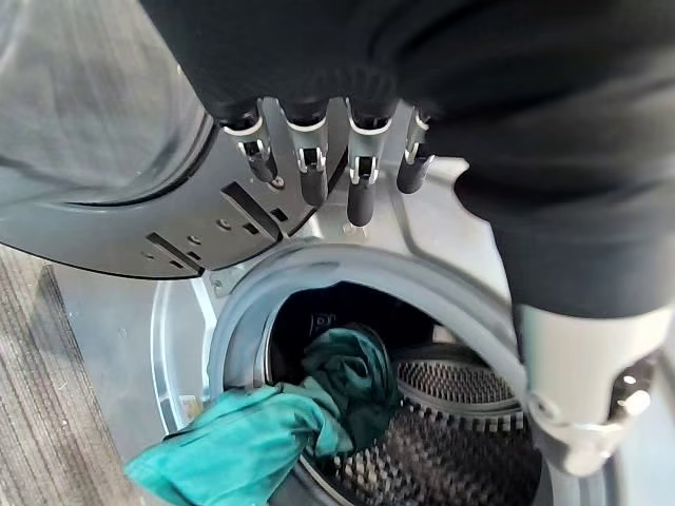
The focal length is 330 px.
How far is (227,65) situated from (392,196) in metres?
0.16

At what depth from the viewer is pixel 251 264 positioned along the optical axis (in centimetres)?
29.1

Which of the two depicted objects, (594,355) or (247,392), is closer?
(594,355)

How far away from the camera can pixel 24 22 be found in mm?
153

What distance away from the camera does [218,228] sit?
22.8 centimetres

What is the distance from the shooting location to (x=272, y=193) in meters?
0.20

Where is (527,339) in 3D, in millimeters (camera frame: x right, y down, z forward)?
(43, 16, 76)

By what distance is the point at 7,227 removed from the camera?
0.25 m

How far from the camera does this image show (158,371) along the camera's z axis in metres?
0.38

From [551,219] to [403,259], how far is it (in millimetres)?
174

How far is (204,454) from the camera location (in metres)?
0.34

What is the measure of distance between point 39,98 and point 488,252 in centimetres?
27.5

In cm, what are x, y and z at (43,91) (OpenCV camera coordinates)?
(-16.5, -9.9, 17.7)

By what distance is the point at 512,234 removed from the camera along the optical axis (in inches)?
2.43

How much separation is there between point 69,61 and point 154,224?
10.1 cm

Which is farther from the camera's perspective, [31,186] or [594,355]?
[31,186]

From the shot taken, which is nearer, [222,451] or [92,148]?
[92,148]
